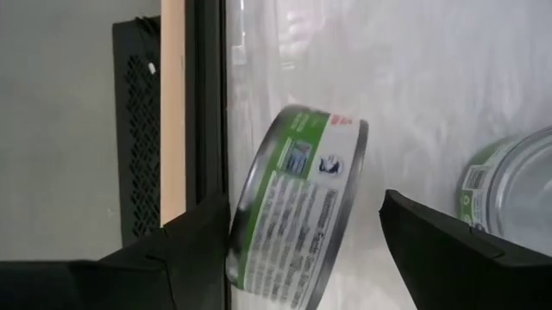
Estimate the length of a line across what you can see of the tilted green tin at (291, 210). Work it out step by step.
Actual size ≈ 3.5 cm
Endpoints: (240, 196), (345, 226)
Size in pixels = √((345 − 240)² + (226 − 196)²) = 109 px
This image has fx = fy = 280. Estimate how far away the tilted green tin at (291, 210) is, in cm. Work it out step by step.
Depth = focal length × actual size ÷ size in pixels = 280 × 3.5 ÷ 109 = 9.0 cm
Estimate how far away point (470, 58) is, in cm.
16.4
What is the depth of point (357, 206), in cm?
16.6
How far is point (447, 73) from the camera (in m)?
0.17
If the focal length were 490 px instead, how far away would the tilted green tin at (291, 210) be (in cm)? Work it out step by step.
Depth = focal length × actual size ÷ size in pixels = 490 × 3.5 ÷ 109 = 15.7 cm
